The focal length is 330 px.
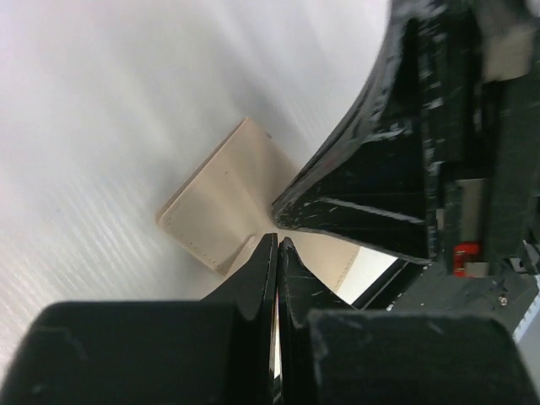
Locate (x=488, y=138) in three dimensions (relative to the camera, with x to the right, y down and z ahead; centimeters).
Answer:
(6.1, -1.8, 9.3)

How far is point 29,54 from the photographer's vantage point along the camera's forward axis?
0.475 ft

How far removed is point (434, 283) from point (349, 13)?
0.210 m

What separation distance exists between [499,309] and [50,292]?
32.8cm

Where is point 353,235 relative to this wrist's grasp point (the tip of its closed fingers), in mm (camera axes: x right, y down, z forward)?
(36, -4, 6)

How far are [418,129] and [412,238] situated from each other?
53mm

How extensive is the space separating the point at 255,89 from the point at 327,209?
0.289ft

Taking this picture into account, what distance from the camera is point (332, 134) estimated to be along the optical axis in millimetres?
154

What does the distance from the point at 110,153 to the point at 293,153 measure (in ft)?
0.332

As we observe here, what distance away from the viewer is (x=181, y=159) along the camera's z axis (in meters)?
0.173

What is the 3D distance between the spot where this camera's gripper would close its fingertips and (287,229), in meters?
0.028

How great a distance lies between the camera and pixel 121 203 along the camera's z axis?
0.159m

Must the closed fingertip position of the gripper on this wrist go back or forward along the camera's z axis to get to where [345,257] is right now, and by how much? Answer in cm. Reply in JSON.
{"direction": "forward", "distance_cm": 6.0}

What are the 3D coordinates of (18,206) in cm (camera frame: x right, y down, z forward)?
(-11.0, 0.1, 14.1)

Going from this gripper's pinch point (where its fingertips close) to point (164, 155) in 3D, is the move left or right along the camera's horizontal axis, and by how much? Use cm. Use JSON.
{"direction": "left", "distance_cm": 5.7}

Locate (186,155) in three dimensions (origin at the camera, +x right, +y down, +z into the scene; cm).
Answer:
(-4.7, -2.5, 17.4)

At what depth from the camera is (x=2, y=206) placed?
0.453 feet

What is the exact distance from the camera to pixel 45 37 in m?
0.148

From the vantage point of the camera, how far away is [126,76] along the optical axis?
162 mm

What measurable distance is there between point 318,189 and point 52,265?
0.123m

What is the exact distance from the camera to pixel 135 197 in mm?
162

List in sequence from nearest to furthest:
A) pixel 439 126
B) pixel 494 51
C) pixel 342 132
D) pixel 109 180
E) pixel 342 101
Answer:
pixel 494 51, pixel 439 126, pixel 342 132, pixel 109 180, pixel 342 101

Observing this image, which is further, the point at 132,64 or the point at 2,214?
the point at 132,64

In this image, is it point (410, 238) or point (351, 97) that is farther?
point (351, 97)

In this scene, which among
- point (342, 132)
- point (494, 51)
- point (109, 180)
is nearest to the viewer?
point (494, 51)

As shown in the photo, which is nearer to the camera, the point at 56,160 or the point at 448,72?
the point at 448,72

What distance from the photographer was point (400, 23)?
0.274ft
